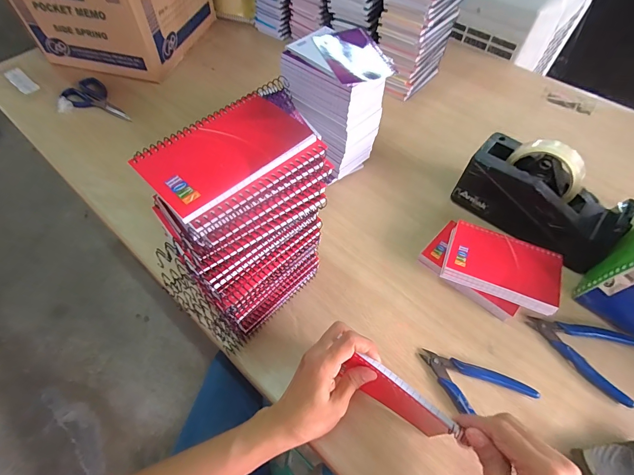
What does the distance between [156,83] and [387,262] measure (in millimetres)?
645

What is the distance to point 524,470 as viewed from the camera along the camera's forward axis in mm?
256

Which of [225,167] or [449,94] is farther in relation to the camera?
[449,94]

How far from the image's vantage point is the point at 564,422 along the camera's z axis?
1.254 ft

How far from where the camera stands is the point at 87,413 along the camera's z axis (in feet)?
3.897

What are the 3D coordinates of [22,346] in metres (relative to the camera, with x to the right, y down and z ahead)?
(-1.250, 0.462, 1.358)

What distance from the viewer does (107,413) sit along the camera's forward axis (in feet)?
3.899

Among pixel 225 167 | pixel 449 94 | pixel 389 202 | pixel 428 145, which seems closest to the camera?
pixel 225 167

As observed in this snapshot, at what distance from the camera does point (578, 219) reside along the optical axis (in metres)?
0.460

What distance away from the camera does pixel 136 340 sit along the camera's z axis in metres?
1.328

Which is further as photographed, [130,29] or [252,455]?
[130,29]

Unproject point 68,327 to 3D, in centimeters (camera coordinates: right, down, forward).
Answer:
(-105.1, 38.2, 136.6)

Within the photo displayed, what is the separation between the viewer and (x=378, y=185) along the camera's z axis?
0.579m

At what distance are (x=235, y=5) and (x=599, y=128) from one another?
0.892 metres

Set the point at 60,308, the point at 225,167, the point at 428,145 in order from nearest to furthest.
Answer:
the point at 225,167, the point at 428,145, the point at 60,308

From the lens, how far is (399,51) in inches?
25.89

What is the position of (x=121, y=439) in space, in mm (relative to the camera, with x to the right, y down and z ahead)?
(-692, 717, 1149)

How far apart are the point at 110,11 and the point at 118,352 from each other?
1.190 m

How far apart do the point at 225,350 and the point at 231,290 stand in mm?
119

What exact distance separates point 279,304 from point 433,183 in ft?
1.077

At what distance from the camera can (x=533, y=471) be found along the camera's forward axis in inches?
9.92

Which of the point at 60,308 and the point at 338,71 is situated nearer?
the point at 338,71

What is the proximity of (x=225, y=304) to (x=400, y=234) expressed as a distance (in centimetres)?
29.7
